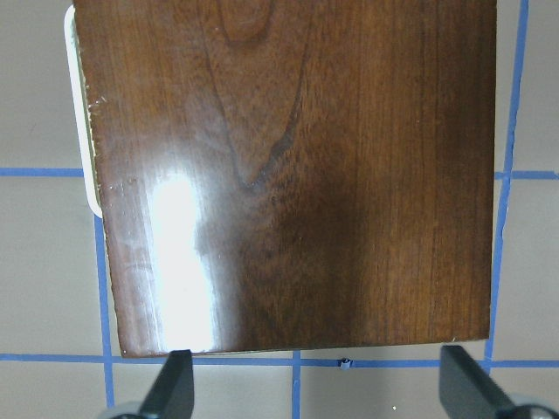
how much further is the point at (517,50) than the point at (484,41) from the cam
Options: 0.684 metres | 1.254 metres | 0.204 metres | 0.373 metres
0.204 metres

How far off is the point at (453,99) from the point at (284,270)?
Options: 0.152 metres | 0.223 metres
0.152 metres

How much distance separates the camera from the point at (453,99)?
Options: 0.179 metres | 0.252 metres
0.252 metres

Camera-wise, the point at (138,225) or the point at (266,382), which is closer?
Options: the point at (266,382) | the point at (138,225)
the point at (138,225)

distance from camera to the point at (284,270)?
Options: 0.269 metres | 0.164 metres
0.269 metres

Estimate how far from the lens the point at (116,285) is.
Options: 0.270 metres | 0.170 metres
0.270 metres

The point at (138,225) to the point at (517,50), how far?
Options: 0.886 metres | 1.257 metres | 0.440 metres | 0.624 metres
0.440 metres

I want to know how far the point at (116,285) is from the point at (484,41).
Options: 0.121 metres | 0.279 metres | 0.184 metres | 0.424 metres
0.279 metres

